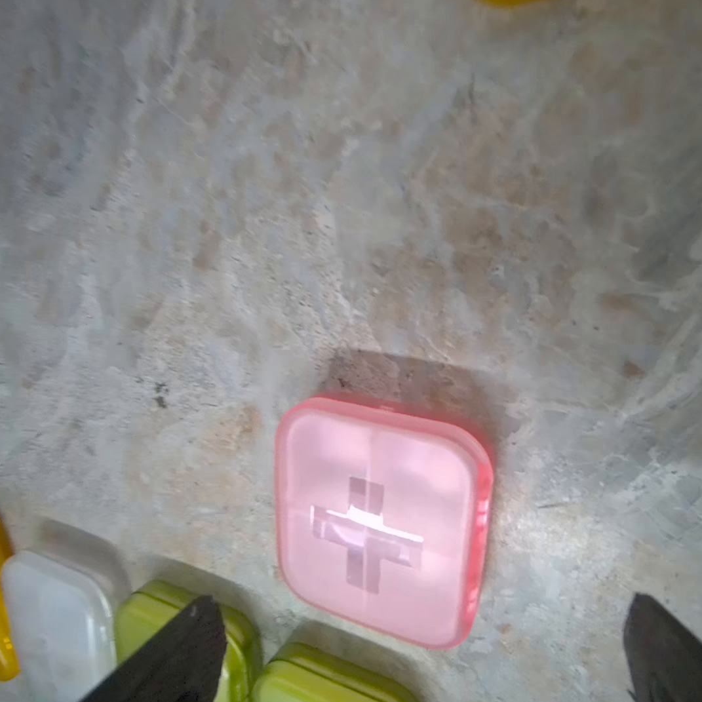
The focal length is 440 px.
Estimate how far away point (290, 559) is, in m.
0.159
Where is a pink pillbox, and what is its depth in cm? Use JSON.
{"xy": [380, 474], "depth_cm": 13.7}
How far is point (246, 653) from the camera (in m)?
0.194
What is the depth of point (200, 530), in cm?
20.2
